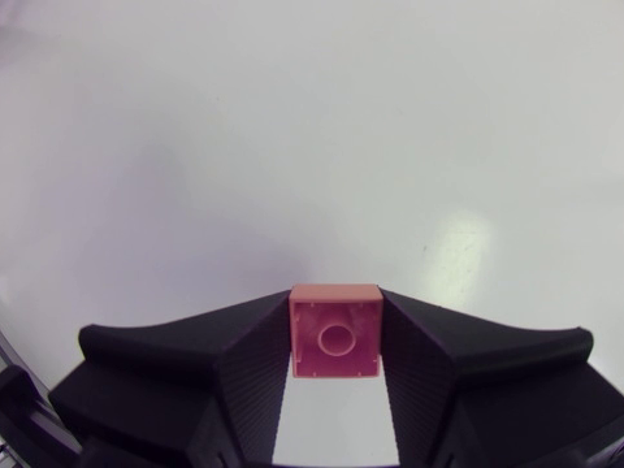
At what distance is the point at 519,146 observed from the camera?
157 mm

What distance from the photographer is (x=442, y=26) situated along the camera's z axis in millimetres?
156

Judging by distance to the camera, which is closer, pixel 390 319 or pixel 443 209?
pixel 390 319

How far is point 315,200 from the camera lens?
161mm

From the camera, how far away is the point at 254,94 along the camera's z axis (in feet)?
0.525

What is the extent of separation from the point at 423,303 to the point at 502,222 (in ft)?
0.404

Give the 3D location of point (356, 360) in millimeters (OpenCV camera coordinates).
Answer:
(15, 45, 97)

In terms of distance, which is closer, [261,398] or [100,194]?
[261,398]

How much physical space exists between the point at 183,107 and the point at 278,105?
6.2 cm

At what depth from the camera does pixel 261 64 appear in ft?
0.523

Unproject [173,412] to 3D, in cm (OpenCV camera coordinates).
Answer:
(-2.1, 2.7, 3.5)

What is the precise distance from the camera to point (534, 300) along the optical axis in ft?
0.525

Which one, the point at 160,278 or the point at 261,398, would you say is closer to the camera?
the point at 261,398

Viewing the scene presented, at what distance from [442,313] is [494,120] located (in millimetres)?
158

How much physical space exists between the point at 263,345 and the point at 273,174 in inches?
4.37

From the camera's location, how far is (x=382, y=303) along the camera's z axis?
0.300 feet

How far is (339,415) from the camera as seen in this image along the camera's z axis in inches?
6.47

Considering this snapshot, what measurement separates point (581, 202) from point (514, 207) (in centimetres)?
7.8

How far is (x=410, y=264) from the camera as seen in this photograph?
161 mm

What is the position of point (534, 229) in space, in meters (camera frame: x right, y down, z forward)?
(0.150, -0.001, 0.159)

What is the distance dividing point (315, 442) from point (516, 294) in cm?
16.9
